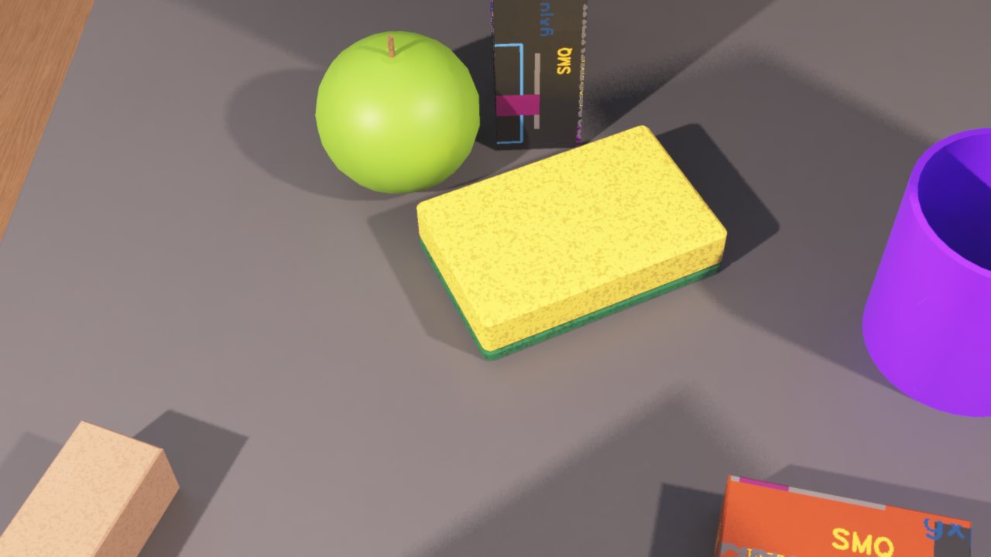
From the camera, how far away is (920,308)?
0.468 metres

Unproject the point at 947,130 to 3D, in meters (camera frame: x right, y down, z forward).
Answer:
(0.210, -0.069, 0.592)

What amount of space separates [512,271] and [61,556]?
19.8 cm

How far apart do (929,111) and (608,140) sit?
0.162 m

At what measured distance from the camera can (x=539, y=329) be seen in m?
0.513

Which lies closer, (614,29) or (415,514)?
(415,514)

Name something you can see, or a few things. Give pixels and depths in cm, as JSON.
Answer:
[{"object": "sponge", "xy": [569, 240], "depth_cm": 52.0}]

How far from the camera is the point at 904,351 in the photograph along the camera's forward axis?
0.489 meters

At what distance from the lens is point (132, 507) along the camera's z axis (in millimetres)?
450

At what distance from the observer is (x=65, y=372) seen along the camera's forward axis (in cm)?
51.6

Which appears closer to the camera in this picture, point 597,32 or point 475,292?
point 475,292

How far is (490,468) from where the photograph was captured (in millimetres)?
485

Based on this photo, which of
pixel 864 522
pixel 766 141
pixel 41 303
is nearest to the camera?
pixel 864 522

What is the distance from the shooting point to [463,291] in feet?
1.667

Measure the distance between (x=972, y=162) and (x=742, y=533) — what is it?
17.2 centimetres

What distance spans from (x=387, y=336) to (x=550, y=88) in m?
0.131

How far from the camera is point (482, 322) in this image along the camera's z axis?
49.8 centimetres

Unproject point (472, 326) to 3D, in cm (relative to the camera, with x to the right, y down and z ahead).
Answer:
(-0.9, 1.9, 51.4)
